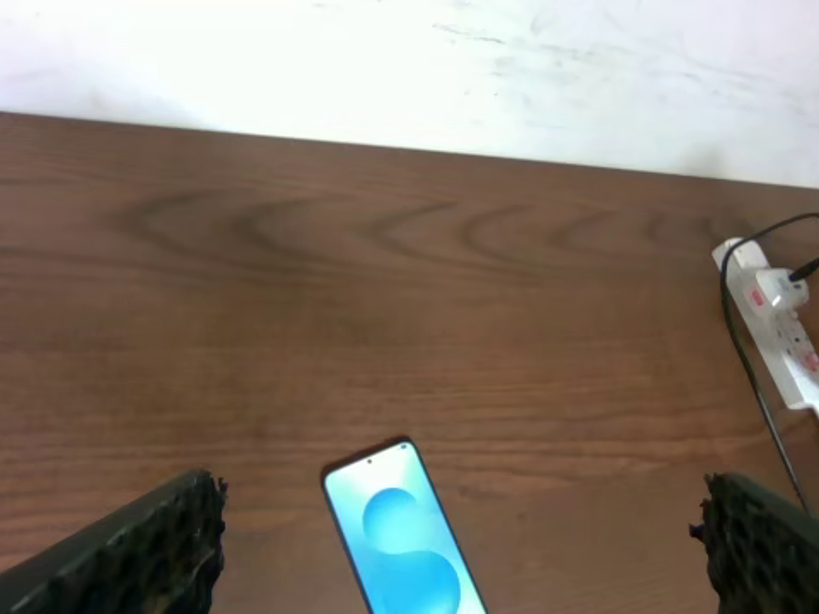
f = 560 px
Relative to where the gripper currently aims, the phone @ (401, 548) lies four centimetres to the left and twenty-five centimetres down.
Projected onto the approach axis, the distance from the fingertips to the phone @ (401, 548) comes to twenty-one centimetres.
